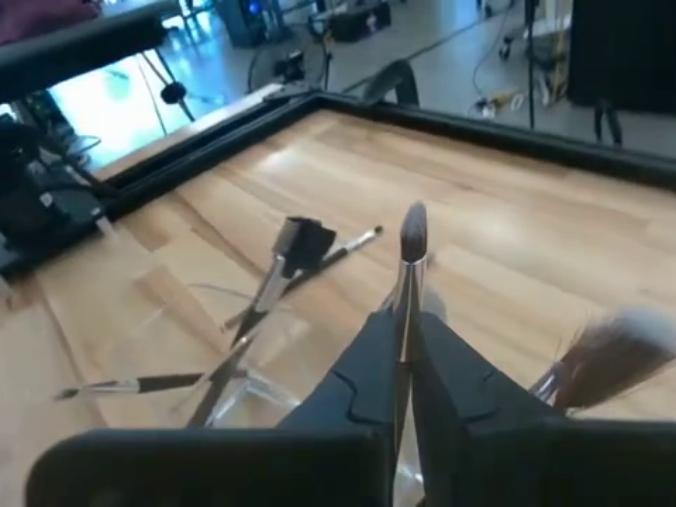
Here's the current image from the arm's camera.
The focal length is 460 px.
the surface at column 569, row 62 distance from lens: 208.1 cm
larger camera distance the surface at column 513, row 28 or the surface at column 116, row 335: the surface at column 513, row 28
line length the surface at column 35, row 437 to the surface at column 116, row 335: 8.2 cm
additional distance the surface at column 135, row 162 beyond the surface at column 434, row 431: 51.0 cm
the surface at column 665, row 328 camera distance: 24.3 cm
the surface at column 35, row 437 camera range: 29.2 cm
